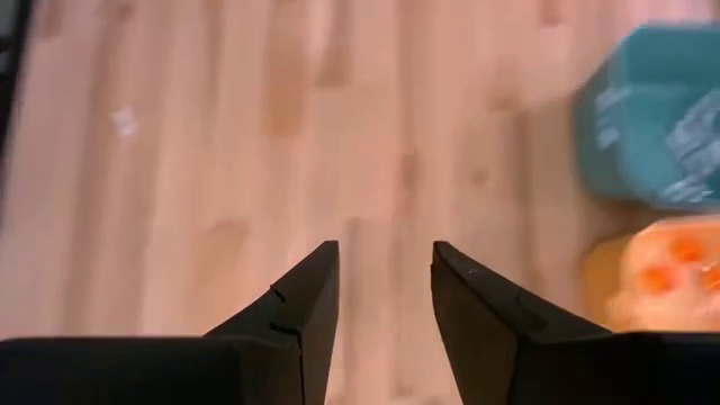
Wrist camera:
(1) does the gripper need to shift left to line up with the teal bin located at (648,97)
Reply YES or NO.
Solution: NO
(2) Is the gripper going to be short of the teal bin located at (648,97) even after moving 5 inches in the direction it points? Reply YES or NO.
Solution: YES
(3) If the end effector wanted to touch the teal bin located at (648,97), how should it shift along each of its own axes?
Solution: right by 10.9 inches, then up by 1.1 inches, then forward by 10.9 inches
